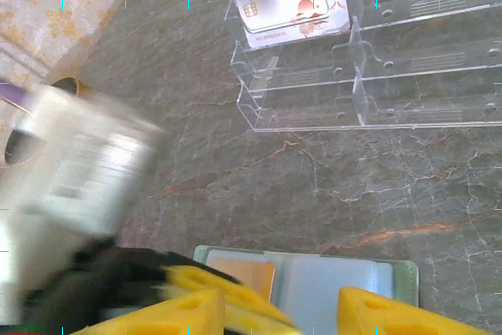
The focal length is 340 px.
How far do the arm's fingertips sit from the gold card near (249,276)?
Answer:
Approx. 5.5 inches.
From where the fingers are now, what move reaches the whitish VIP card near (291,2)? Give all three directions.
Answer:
Right by 0.3 inches, up by 3.1 inches, forward by 7.9 inches.
